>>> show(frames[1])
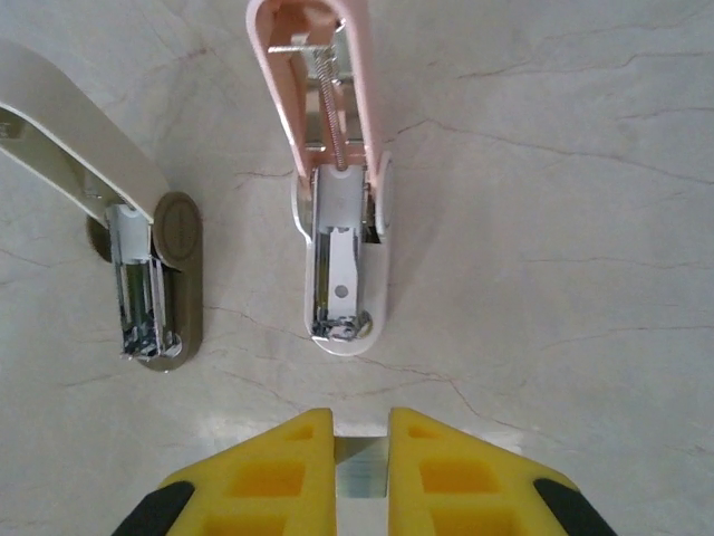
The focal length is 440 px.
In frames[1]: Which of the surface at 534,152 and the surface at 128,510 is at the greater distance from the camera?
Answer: surface at 128,510
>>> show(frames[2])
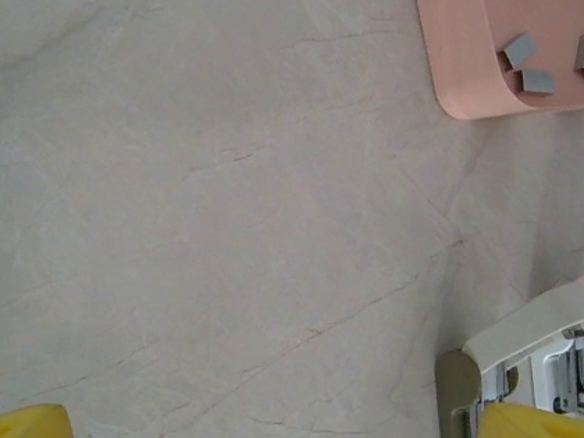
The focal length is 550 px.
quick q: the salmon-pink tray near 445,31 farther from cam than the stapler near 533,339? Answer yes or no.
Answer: Yes.
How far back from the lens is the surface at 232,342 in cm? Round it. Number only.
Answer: 21
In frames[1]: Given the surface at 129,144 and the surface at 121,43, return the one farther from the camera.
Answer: surface at 121,43
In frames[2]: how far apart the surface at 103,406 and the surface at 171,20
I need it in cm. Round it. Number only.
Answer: 15
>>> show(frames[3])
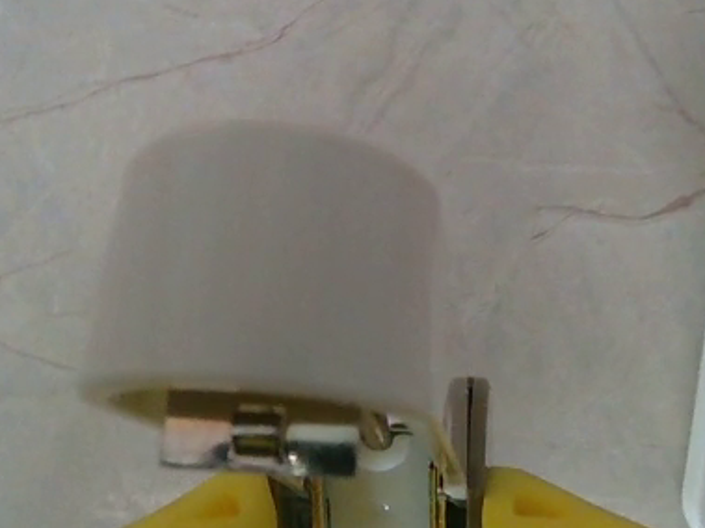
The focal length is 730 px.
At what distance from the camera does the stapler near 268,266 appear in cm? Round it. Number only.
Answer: 7
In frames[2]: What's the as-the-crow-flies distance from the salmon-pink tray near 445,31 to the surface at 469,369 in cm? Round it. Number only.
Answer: 16
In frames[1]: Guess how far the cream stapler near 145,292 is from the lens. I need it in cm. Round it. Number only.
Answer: 15
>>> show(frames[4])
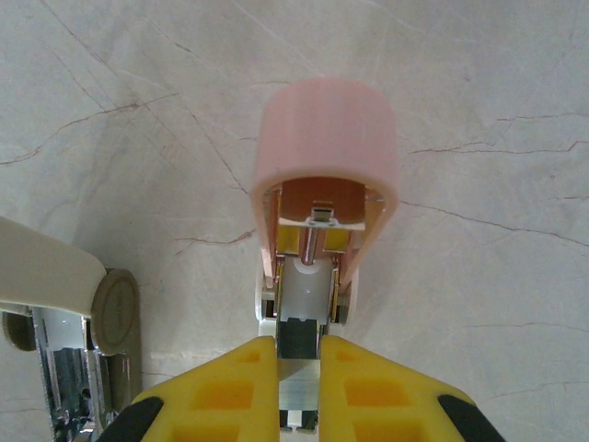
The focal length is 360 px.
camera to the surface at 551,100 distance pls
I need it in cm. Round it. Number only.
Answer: 11
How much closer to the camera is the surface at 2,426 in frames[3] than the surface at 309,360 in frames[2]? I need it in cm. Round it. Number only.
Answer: 8
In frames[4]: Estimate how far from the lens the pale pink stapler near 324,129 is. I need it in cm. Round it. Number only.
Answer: 5
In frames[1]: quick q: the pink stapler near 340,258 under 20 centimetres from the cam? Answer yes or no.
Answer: Yes.
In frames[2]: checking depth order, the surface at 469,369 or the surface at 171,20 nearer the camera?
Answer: surface at 171,20
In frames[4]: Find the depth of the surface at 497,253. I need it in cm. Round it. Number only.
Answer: 12
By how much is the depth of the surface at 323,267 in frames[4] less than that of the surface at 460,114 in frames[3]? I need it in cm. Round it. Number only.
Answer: 3
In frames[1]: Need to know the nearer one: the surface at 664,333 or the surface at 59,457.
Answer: surface at 664,333
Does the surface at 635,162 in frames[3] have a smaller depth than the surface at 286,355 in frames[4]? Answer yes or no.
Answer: No.
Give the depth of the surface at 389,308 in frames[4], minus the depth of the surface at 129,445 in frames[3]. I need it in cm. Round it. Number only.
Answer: -2
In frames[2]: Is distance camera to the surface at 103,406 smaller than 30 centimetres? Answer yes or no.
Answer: Yes.
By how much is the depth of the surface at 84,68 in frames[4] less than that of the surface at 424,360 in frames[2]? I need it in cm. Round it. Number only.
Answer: 15
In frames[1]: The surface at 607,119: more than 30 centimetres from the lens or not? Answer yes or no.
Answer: No.
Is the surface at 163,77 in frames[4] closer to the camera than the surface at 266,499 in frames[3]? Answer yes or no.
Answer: No.
